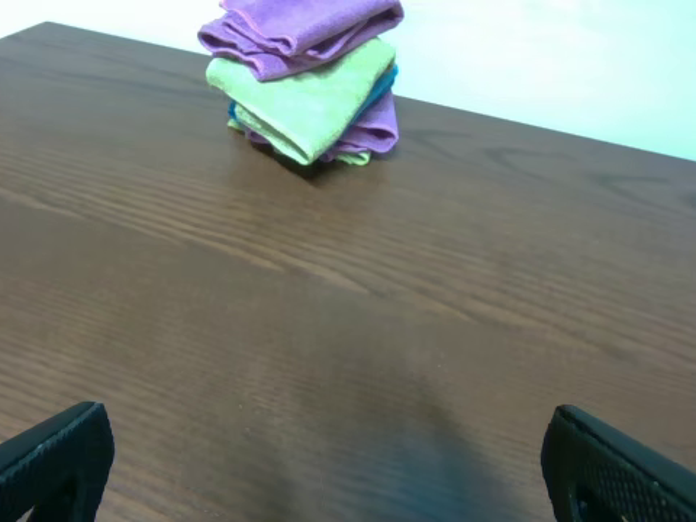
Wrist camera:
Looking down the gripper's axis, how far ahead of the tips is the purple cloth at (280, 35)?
32.7 cm.
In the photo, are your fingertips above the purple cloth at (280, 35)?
No.
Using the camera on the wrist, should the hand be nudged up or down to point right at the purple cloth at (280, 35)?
Up.
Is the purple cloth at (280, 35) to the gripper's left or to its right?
Left.
